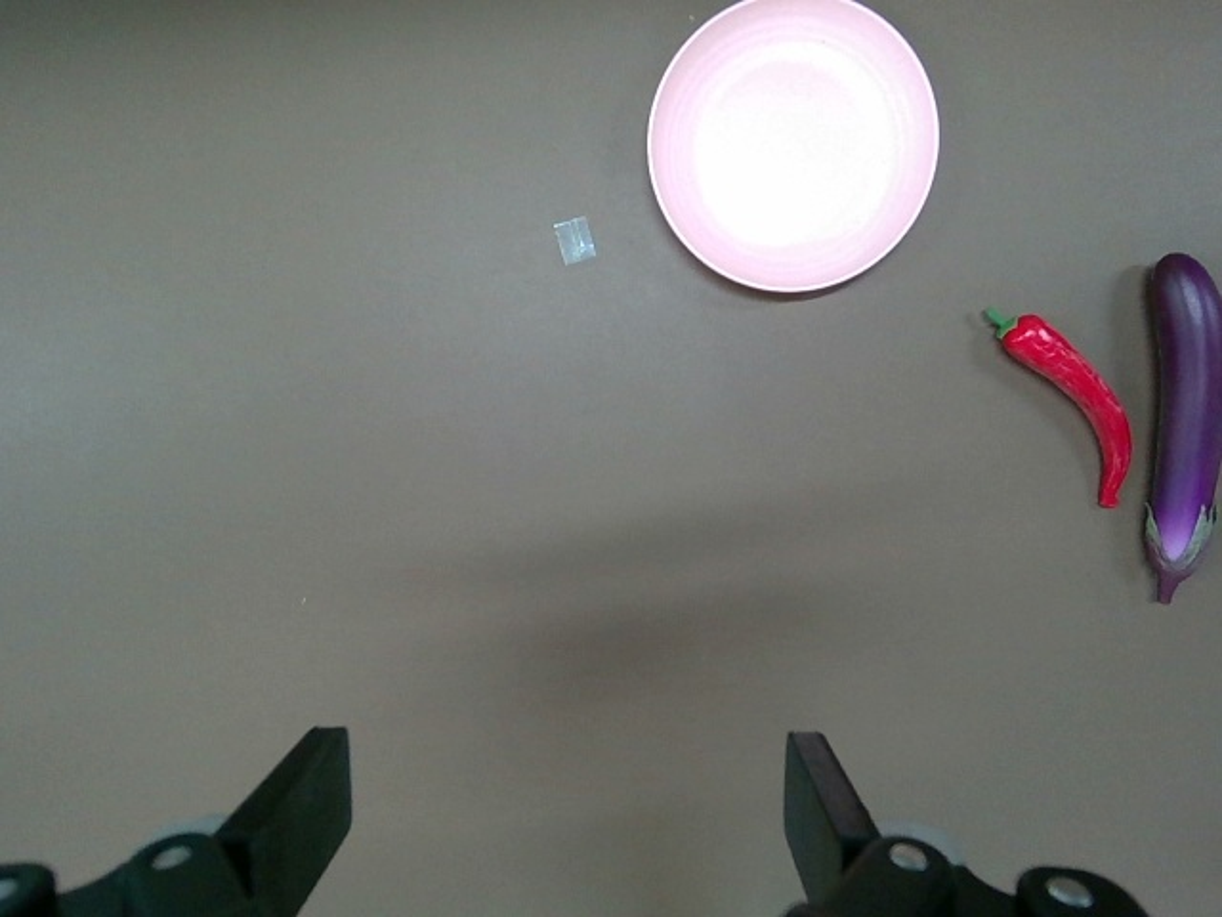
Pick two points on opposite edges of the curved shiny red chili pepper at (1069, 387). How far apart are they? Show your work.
Physical span: about 14.1 cm
Opposite edges: (1026, 316), (1125, 477)
Span in pixels = sqrt((1125 - 1026)^2 + (477 - 316)^2) = 189 px
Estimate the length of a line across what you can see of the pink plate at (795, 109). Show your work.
Physical span: about 19.8 cm
Opposite edges: (648, 146), (938, 146)
Span in pixels = 938 - 648 = 290 px
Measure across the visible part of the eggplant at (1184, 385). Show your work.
Physical span: about 23.1 cm
Opposite edges: (1182, 582), (1187, 255)
Span in pixels = sqrt((1187 - 1182)^2 + (582 - 255)^2) = 327 px
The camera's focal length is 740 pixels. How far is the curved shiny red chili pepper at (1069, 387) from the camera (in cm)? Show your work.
Depth = focal length * physical span / span in pixels = 740 * 14.1 / 189 = 55.2 cm
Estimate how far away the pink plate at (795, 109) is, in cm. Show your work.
Depth = focal length * physical span / span in pixels = 740 * 19.8 / 290 = 50.5 cm
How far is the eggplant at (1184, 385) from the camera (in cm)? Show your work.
Depth = focal length * physical span / span in pixels = 740 * 23.1 / 327 = 52.3 cm
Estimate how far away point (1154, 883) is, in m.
0.58
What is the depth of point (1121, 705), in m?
0.57
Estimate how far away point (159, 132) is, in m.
0.54
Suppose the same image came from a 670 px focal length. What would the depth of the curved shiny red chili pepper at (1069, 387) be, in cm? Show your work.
Depth = focal length * physical span / span in pixels = 670 * 14.1 / 189 = 50.0 cm
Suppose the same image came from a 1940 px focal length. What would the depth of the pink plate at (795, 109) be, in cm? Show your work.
Depth = focal length * physical span / span in pixels = 1940 * 19.8 / 290 = 132.5 cm
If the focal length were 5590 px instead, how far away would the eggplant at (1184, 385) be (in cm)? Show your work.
Depth = focal length * physical span / span in pixels = 5590 * 23.1 / 327 = 394.9 cm
